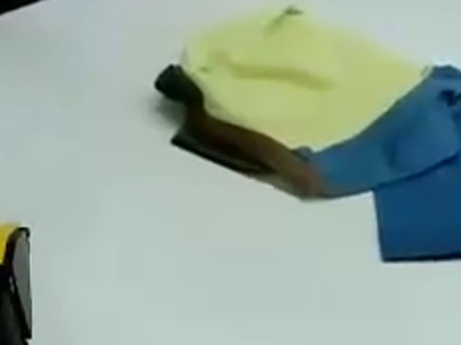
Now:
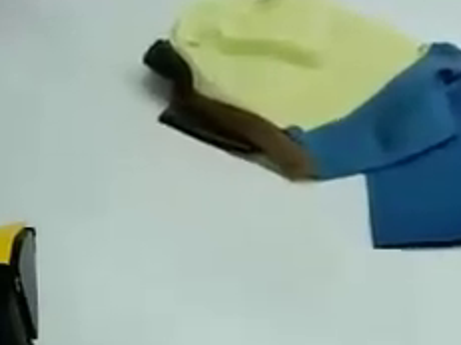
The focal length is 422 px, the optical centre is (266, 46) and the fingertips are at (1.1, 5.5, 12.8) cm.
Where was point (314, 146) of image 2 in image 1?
[323, 165]
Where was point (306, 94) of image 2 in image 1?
[314, 116]
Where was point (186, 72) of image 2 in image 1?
[198, 96]
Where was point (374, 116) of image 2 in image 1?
[380, 136]
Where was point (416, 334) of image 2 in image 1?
[422, 341]
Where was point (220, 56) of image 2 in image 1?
[230, 81]
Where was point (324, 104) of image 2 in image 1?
[332, 126]
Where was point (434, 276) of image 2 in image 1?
[439, 287]
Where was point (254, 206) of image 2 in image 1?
[262, 223]
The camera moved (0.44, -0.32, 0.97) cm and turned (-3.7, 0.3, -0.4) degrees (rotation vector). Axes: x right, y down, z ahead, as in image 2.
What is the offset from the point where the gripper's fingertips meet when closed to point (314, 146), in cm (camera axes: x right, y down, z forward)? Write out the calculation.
In image 1: (323, 165)
Lens distortion: too large to triangulate
Depth by eye ≈ 30.1 cm
Right of the camera ≈ 3.5 cm
Down from the camera ≈ 7.3 cm
Offset = (right, down, depth) - fingertips = (3.5, 7.3, 30.1) - (1.1, 5.5, 12.8) = (2.4, 1.8, 17.3) cm
Would the fingertips close on that exact spot? no
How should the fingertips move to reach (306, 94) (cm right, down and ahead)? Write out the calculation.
In image 1: (314, 116)
Lens distortion: small
Without the rotation = (314, 116) rotated by (3.7, -0.3, 0.4) degrees = (311, 89)
Shift in x = 311 - 306 = 5 px, too small to triangulate
Depth by eye ≈ 36.5 cm
Right of the camera = (x - centre x) × depth / focal length = (306 - 266) × 36.5 / 422 = 3.5 cm
Down from the camera = (y - centre y) × depth / focal length = (94 - 46) × 36.5 / 422 = 4.2 cm
Offset = (right, down, depth) - fingertips = (3.5, 4.2, 36.5) - (1.1, 5.5, 12.8) = (2.4, -1.3, 23.7) cm
Would the fingertips close on that exact spot? no
